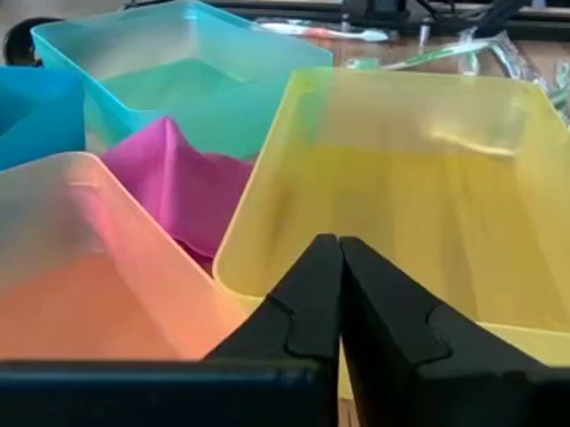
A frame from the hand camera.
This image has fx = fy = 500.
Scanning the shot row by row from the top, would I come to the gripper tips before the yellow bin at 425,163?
No.
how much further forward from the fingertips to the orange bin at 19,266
Approx. 18.5 cm.
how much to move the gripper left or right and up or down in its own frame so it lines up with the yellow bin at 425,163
Move the gripper 10.9 cm to the right and 8.5 cm down.
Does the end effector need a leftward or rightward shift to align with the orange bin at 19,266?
Left!
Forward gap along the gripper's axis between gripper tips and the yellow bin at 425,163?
33.9 cm along the approach axis.
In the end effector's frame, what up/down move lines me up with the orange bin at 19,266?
The TCP, moving up or down in gripper coordinates to center on the orange bin at 19,266, needs to go 10.6 cm down.
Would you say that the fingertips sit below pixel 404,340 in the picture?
No.
